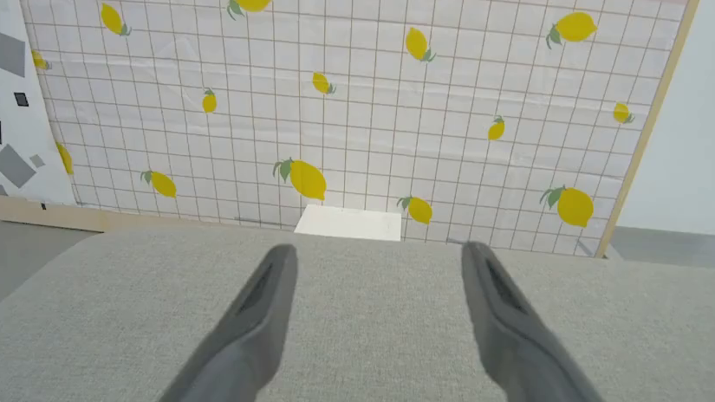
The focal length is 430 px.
[request] Is the surface at (430, 382) more than 600 millimetres from where the picture was taken? Answer yes or no.
[reply] No
[request] Which is closer to where the photo was taken from, the surface at (542, 363) or the surface at (430, 109)?
[reply] surface at (542, 363)
[request] Depth of the lemon-print wall panel seen at (347, 105) from the viewer in mm? No need to be exact. Just the number.
[reply] 866
